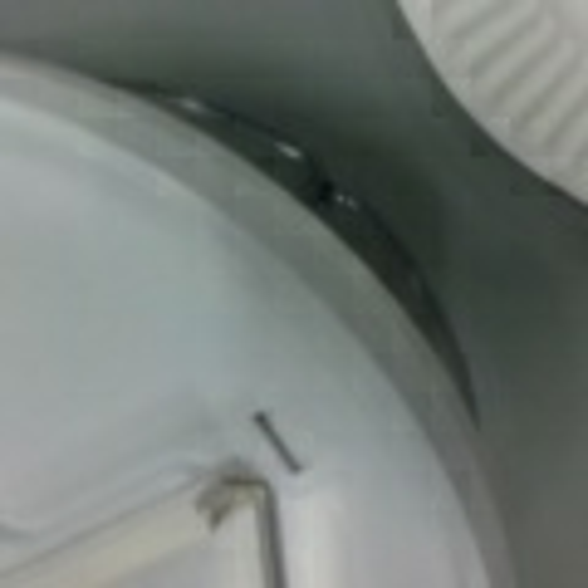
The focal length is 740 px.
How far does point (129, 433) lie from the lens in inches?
6.59

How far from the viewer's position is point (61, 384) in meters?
0.167

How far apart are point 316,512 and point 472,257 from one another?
10.0cm

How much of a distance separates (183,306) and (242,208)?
0.084ft

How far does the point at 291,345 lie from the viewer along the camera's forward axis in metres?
0.151

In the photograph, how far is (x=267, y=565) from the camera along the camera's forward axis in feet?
0.541

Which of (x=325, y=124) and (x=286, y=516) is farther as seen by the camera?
(x=325, y=124)

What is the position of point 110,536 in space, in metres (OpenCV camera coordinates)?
(-0.044, 0.047, 0.159)

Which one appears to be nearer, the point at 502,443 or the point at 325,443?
the point at 325,443

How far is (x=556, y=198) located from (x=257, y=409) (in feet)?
0.371

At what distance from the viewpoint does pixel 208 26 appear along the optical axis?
0.222 m

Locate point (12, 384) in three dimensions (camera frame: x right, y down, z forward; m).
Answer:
(-0.069, 0.015, 0.170)

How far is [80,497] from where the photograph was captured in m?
0.176

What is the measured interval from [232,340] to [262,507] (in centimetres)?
3.7

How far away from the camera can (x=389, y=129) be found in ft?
0.724

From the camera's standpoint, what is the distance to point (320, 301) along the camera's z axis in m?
0.141

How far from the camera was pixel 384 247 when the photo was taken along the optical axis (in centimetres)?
22.6

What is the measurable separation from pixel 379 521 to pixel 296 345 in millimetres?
42

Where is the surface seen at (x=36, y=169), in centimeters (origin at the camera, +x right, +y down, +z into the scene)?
(-5.6, -3.0, 15.0)

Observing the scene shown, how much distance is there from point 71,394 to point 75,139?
0.058m

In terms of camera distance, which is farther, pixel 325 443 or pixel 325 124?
pixel 325 124
